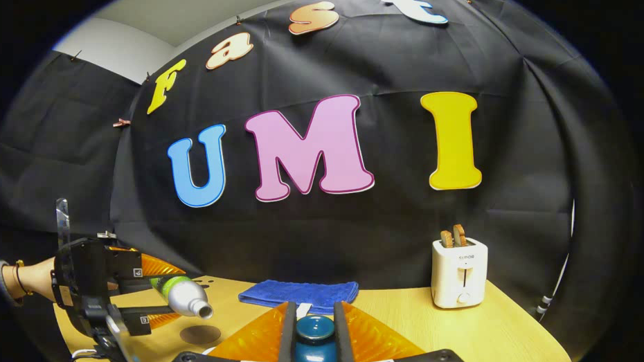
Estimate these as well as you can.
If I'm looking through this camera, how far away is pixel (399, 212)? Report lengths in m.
The camera is 0.572 m from pixel (399, 212).
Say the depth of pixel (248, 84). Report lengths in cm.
75.7 cm, roughly.
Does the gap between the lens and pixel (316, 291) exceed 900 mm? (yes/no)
No
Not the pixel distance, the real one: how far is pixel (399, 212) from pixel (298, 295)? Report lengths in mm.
My estimate is 399 mm.
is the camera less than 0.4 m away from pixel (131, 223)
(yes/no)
No
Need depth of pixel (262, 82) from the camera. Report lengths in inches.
Estimated at 28.9 in.
